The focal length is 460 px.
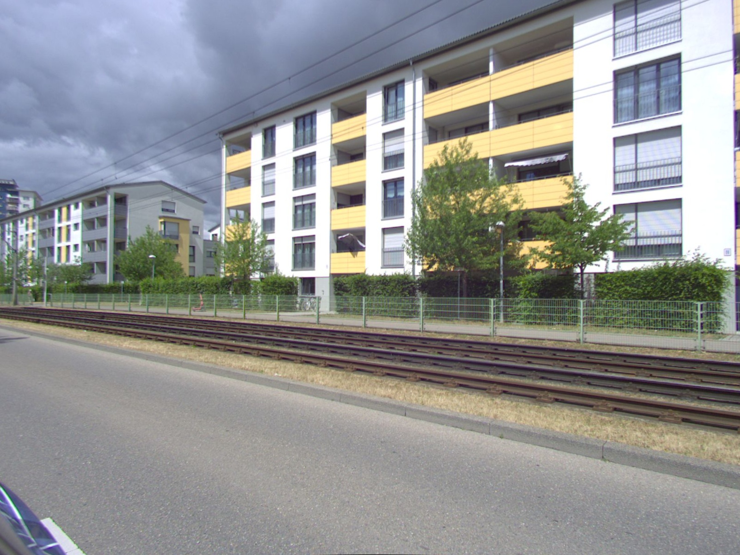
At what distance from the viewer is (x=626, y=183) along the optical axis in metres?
18.7

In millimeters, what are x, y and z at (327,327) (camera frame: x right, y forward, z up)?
(-1607, 17472, -1821)

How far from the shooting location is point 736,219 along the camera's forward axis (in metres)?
16.2

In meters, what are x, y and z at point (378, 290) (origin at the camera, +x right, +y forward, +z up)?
(0.42, 23.04, -0.61)

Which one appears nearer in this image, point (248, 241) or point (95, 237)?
point (248, 241)

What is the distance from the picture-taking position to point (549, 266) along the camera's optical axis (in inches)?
810

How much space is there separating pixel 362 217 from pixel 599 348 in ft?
61.0

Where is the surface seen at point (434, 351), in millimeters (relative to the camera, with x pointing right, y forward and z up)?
(1538, 11045, -1729)

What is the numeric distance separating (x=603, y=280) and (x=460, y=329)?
5511mm

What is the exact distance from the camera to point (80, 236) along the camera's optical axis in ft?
199

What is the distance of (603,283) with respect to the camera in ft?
53.8

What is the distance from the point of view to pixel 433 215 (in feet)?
66.1

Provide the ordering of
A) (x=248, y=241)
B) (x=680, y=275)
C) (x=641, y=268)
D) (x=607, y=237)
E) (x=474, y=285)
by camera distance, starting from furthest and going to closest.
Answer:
(x=248, y=241)
(x=474, y=285)
(x=641, y=268)
(x=607, y=237)
(x=680, y=275)

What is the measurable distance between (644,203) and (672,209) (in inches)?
38.8

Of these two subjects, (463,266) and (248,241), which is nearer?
(463,266)

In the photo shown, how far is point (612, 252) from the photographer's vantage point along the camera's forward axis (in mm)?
18769

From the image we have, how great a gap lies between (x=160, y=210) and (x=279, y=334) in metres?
52.2

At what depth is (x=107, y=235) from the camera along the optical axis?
55.5m

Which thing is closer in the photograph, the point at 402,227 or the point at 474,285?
the point at 474,285

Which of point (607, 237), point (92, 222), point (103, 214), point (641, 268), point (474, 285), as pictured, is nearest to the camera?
point (607, 237)

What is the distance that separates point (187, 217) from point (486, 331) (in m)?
57.0

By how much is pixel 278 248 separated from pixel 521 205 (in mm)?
17858

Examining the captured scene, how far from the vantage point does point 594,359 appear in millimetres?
10201
